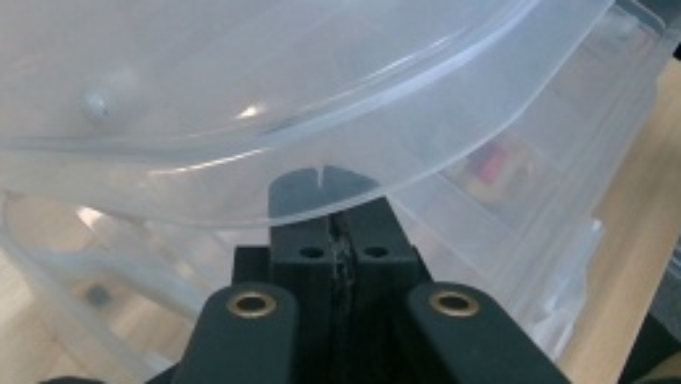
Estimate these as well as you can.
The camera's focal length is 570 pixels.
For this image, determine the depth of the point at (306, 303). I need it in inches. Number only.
3.4

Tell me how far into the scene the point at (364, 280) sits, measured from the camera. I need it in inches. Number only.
3.4

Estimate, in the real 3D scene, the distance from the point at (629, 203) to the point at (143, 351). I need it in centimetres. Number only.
35.4

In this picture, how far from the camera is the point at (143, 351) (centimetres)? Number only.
27.2

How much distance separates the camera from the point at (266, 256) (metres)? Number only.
0.098

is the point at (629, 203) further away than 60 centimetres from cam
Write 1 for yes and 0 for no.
0

